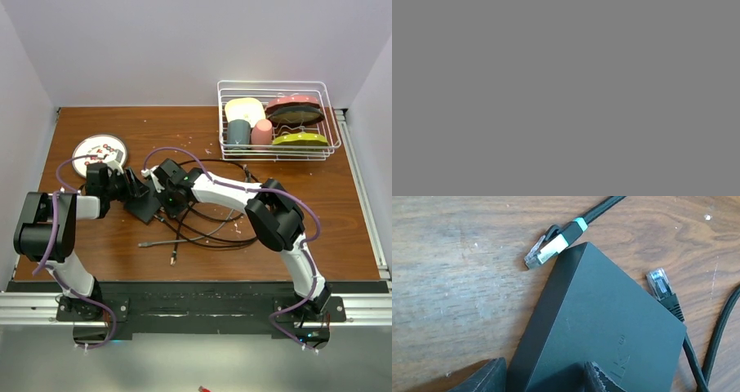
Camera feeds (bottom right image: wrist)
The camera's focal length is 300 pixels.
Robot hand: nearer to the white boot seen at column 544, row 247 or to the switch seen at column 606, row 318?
Pretty sure it's the switch.
